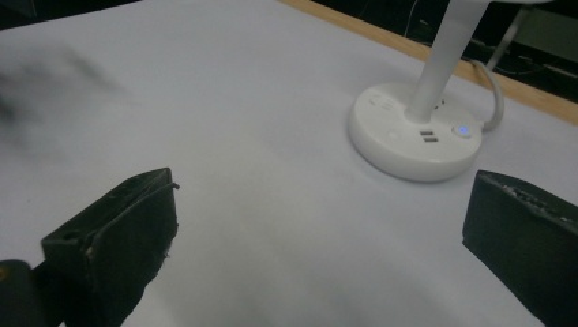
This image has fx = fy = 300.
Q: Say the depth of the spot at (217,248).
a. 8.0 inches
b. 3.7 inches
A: a. 8.0 inches
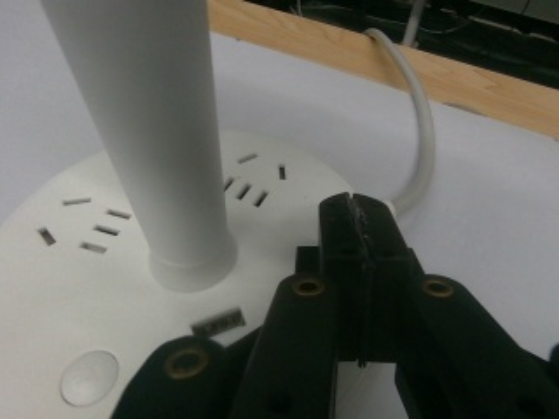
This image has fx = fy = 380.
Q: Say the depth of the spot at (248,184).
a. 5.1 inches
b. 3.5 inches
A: a. 5.1 inches
